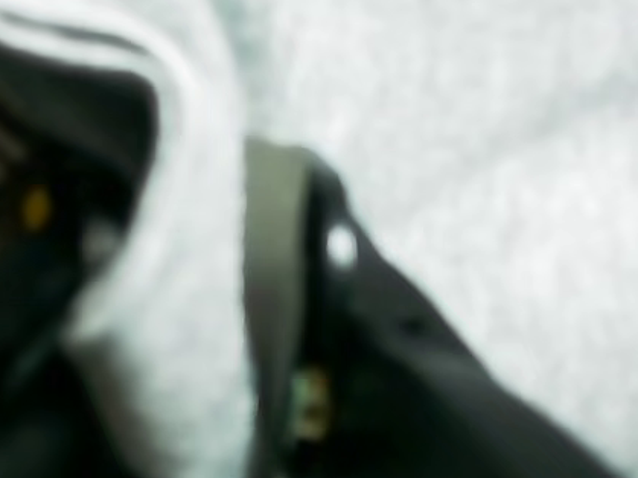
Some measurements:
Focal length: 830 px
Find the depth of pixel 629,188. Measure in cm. The depth is 12.7 cm.
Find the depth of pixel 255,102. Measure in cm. The depth is 11.2 cm.
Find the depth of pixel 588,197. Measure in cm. The depth is 12.5 cm.
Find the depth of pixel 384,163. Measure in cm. The depth is 11.7 cm.
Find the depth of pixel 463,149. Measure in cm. The depth is 12.0 cm.
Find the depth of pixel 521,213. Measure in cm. The depth is 12.3 cm.
